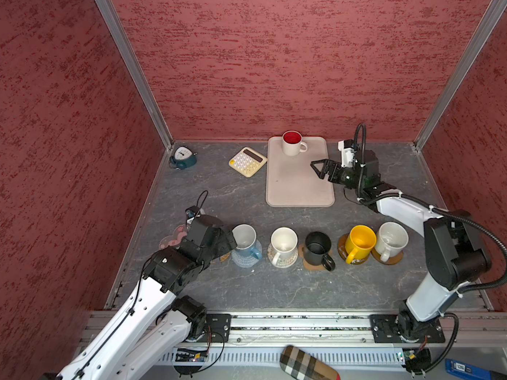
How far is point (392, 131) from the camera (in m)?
1.217
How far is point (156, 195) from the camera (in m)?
1.096
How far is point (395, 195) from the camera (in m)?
0.643
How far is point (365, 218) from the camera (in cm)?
98.5
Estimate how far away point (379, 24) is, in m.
0.849
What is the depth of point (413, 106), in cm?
110.6
